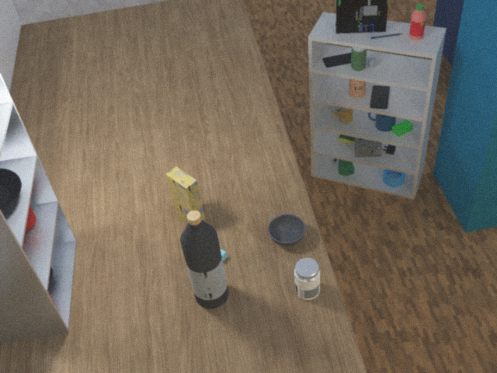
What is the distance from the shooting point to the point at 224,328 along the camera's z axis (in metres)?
1.518

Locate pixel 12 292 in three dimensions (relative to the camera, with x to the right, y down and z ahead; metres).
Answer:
(-0.542, 0.243, 1.405)

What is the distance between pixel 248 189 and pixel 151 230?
0.310 m

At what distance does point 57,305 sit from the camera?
160.3cm

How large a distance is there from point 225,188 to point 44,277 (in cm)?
61.0

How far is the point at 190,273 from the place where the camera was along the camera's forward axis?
4.838 feet

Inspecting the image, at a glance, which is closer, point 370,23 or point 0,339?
point 0,339

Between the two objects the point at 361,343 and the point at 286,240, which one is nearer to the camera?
the point at 286,240

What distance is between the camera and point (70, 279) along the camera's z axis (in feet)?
5.439

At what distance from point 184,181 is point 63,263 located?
16.32 inches

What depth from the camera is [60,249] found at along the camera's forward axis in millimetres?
1736

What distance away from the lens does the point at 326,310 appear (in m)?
1.528

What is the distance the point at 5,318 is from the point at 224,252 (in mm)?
567

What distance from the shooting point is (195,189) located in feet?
5.414

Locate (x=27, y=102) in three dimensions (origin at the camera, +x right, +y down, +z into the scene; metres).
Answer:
(-0.811, -0.309, 2.249)

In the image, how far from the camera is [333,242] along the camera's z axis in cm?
281.3

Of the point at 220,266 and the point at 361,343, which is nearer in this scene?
the point at 220,266
